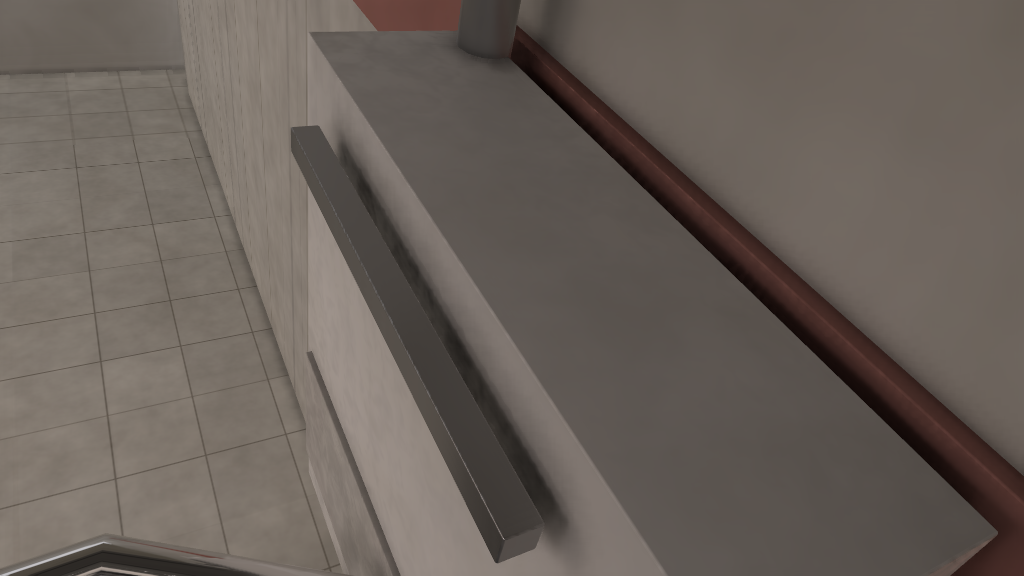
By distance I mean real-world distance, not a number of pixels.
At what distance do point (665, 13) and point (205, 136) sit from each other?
411.0 cm

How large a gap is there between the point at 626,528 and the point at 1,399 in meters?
3.068

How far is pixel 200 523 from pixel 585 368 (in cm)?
242.2

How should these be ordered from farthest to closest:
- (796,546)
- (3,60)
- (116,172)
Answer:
1. (3,60)
2. (116,172)
3. (796,546)

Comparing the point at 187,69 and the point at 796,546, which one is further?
the point at 187,69

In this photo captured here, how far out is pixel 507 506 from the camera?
44.1cm

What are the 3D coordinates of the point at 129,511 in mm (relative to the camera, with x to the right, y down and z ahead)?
(-1327, 775, 2457)

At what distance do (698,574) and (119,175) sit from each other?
13.847 feet

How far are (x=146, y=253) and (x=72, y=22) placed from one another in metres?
2.013

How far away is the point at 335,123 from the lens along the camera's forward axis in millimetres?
766

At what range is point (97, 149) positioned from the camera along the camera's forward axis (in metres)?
4.010

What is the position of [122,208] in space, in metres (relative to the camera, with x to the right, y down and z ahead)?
(-2.014, -0.411, 3.664)

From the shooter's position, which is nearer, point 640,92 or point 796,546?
point 796,546

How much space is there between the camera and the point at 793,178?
594 mm

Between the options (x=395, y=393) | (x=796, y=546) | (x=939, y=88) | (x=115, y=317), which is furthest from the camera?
(x=115, y=317)

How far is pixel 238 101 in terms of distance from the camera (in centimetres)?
294.5

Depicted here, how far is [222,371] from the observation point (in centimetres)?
298.8

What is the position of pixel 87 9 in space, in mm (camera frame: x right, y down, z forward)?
(-2636, -1730, 4400)

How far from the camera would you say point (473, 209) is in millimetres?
593

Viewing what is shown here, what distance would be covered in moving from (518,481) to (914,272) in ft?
1.064

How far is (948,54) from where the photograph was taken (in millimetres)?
468

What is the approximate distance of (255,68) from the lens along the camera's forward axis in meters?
2.497

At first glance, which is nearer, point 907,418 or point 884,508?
point 884,508
